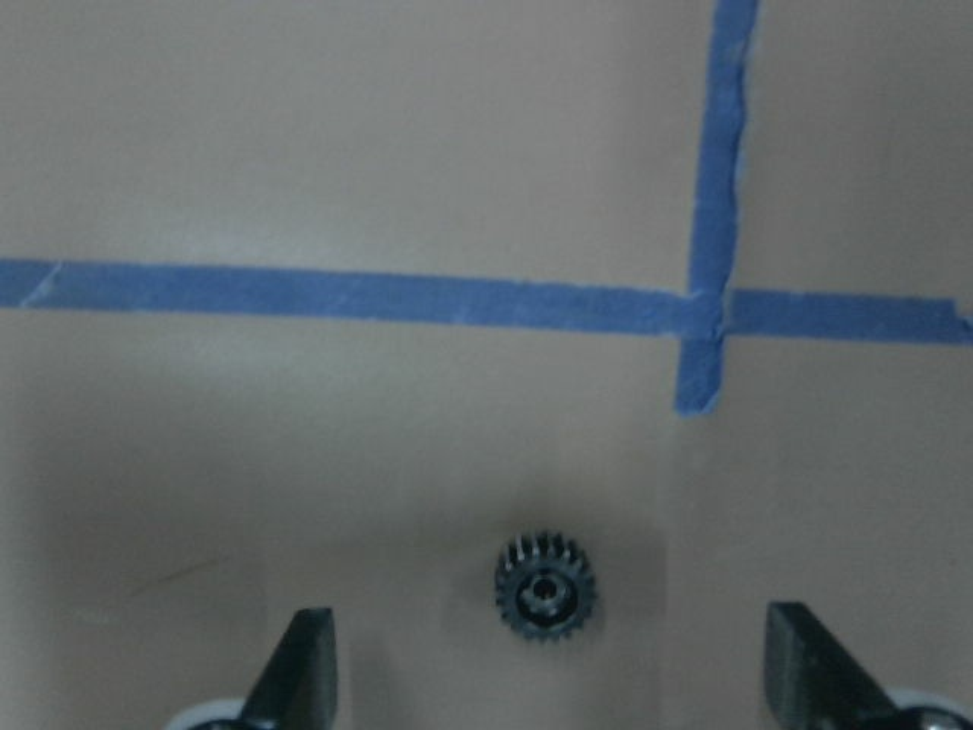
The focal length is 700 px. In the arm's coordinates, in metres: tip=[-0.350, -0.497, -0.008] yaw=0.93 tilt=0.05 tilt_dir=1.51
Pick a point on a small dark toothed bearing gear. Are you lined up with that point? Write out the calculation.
Small dark toothed bearing gear: at (543, 587)
Spot straight below the gripper: (545, 620)
Gap right in the picture ≈ -0.001 m
Gap up in the picture ≈ 0.009 m
Picture right, in the arm's axes = (cos(yaw), sin(yaw)) = (cos(0.93), sin(0.93)) = (0.598, 0.802)
Picture up, in the arm's axes = (-sin(yaw), cos(yaw)) = (-0.802, 0.598)
Move = gap right × picture right + gap up × picture up = -0.001 × (0.598, 0.802) + 0.009 × (-0.802, 0.598) = (-0.008, 0.005) m
Goal = tip + move = (-0.350, -0.497) + (-0.008, 0.005) = (-0.358, -0.492) m
Length of the move = √((-0.008)² + 0.005²) = 0.009 m
Lined up (within 0.02 m)? 0.009 < 0.02, so yes
